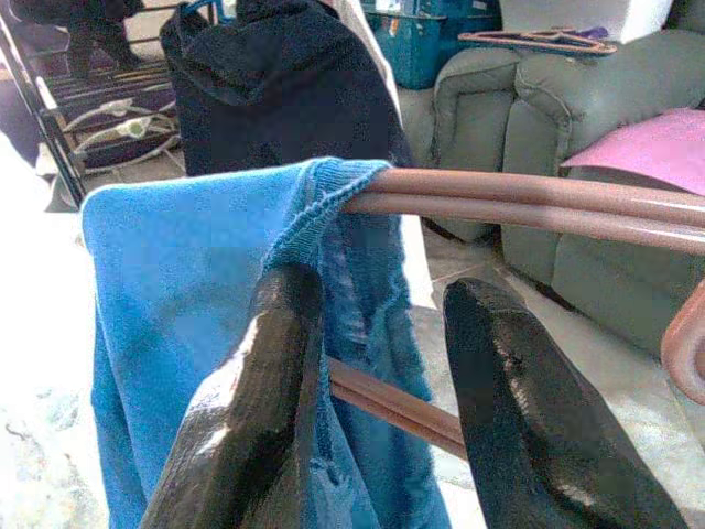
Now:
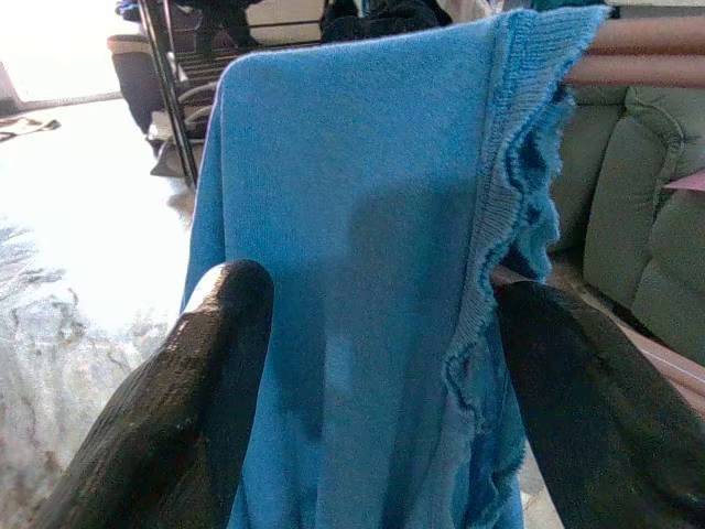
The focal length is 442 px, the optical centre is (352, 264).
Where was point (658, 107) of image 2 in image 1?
[544, 89]
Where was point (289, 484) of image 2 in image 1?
out of view
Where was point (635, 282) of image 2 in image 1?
[550, 260]
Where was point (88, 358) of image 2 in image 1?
out of view
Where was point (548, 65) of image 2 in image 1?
moved
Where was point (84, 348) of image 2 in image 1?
out of view
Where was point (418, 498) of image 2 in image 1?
out of view
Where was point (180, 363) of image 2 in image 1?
on the gripper
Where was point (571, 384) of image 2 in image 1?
on the gripper
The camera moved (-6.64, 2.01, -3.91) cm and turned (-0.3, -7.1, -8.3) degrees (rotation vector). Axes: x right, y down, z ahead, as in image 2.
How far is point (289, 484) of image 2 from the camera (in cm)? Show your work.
Match in image 1: out of view, so can't triangulate
Depth ≈ 13.6 cm
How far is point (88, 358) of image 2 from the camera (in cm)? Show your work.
Match in image 1: out of view, so can't triangulate
Depth ≈ 105.1 cm
